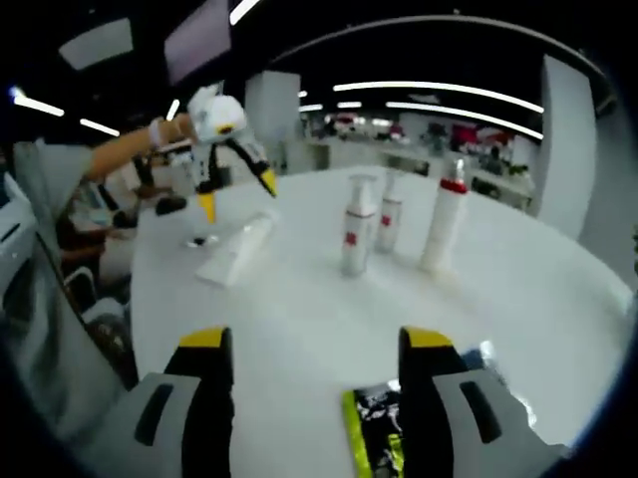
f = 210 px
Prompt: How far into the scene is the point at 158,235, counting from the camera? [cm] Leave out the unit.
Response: 34.9

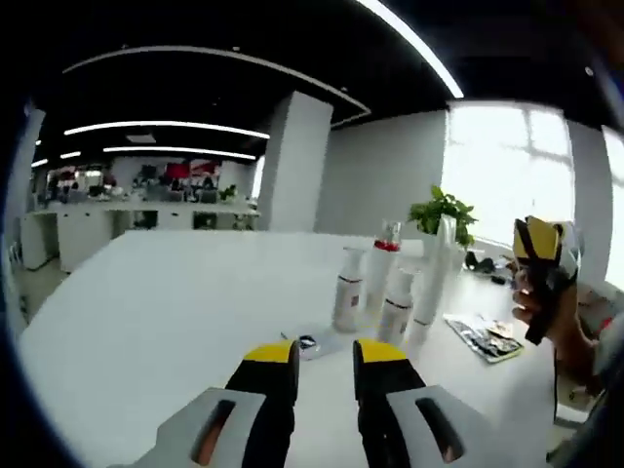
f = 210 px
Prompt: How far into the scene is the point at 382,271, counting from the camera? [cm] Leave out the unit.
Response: 31.9

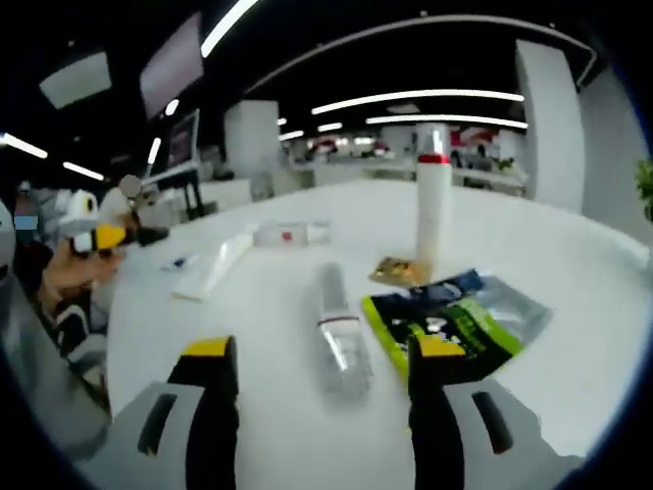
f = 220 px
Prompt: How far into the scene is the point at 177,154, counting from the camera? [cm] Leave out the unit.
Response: 77.3

